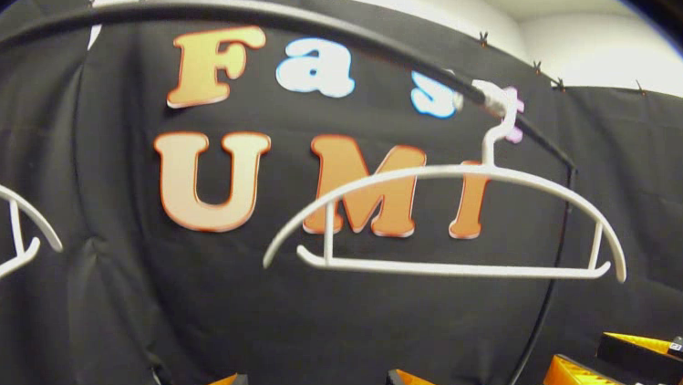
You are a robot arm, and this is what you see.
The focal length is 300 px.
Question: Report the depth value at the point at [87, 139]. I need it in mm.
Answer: About 613 millimetres.

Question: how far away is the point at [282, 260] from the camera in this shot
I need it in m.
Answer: About 0.790 metres.

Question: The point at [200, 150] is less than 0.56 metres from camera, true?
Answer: No.

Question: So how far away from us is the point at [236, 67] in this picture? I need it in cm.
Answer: About 73.5 centimetres.

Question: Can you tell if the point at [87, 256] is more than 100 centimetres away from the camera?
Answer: No.

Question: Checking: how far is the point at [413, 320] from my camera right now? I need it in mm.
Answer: About 864 millimetres.

